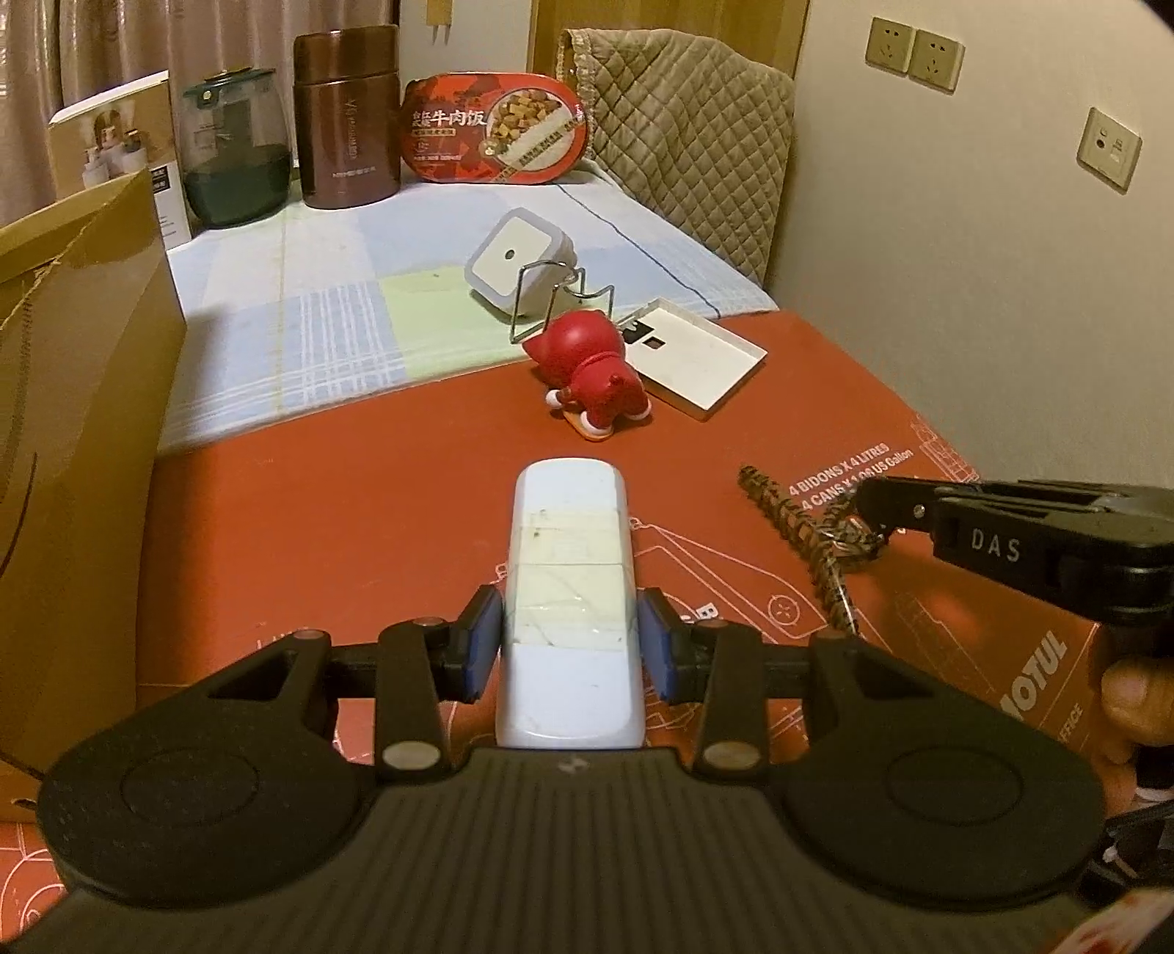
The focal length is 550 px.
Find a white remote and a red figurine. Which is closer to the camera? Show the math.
White remote: at (572, 690), depth ≈ 13.2 cm
Red figurine: at (577, 356), depth ≈ 27.4 cm
Depths: 13.2 < 27.4
Closer: white remote
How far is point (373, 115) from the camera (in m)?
0.436
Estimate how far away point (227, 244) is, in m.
0.419
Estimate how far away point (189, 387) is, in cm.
27.8
